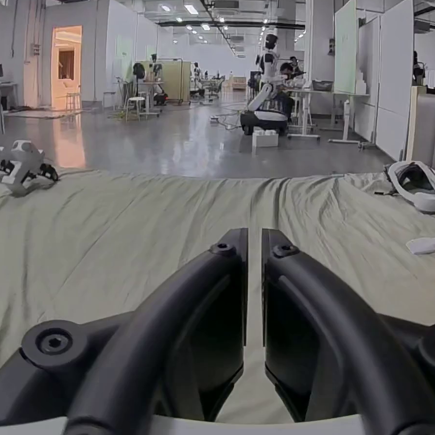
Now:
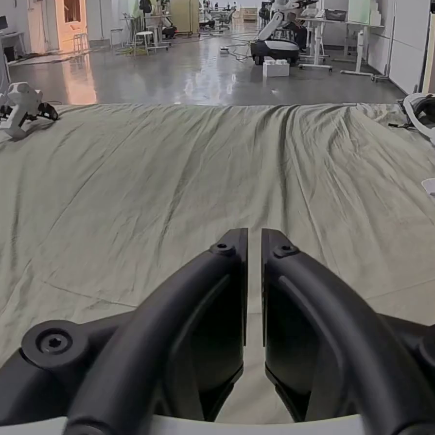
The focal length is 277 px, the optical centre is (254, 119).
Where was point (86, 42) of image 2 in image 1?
[79, 102]
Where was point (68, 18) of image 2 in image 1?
[62, 75]
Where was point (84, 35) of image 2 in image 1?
[77, 95]
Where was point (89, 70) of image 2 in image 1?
[80, 130]
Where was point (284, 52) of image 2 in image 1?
[273, 122]
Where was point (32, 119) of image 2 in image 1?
[33, 177]
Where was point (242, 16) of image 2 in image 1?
[231, 85]
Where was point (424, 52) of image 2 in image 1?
[407, 120]
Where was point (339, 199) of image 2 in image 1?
[331, 263]
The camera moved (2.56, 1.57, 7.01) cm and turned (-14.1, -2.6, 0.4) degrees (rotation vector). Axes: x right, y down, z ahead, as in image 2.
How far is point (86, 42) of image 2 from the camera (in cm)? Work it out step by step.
Same point in image 1: (79, 102)
Lens distortion: too large to triangulate
Estimated depth: about 603.3 cm
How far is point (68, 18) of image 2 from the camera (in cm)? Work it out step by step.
Same point in image 1: (62, 75)
Lens distortion: too large to triangulate
Estimated depth: about 588.5 cm
